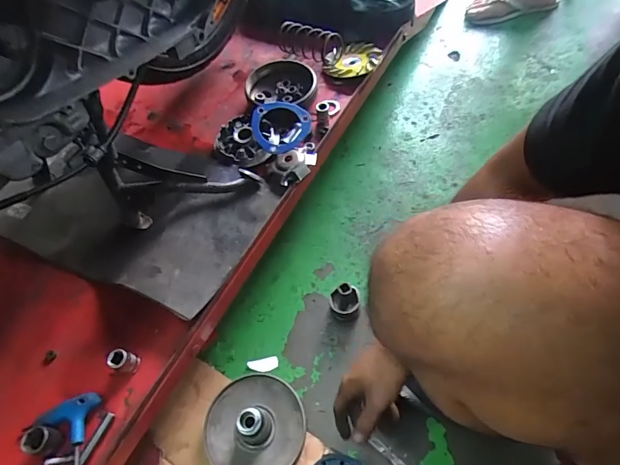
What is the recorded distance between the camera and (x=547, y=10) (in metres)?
1.056

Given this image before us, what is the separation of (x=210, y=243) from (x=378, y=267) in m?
0.377

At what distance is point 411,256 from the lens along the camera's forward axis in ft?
0.723

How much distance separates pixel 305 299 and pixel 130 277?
0.295 metres

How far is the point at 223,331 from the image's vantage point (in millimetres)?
671

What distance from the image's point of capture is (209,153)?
69.0 cm

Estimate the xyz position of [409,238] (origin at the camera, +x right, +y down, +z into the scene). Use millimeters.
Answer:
(59, 3, 231)

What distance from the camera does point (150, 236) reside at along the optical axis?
0.587 metres

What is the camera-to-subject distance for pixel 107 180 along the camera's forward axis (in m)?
0.576

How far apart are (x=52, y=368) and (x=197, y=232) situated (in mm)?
259

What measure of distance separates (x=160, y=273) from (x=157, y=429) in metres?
0.252

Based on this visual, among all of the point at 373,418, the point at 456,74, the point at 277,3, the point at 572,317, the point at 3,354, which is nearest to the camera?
the point at 572,317

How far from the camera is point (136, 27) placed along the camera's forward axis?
54.7 cm

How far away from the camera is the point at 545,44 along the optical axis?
0.988 metres

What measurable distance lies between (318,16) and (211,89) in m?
0.290

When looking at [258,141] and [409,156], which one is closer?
[258,141]

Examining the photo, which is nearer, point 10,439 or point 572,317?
point 572,317

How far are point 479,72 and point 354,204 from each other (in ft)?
1.610

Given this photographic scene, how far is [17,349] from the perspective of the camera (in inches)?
21.18

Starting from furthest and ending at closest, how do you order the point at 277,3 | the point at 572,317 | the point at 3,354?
1. the point at 277,3
2. the point at 3,354
3. the point at 572,317

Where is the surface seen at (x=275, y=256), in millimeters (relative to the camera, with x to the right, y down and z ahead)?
(-65, 46, 741)

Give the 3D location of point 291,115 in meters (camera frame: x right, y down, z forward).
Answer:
(-0.032, -0.204, 0.679)

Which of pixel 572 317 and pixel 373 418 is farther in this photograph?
pixel 373 418
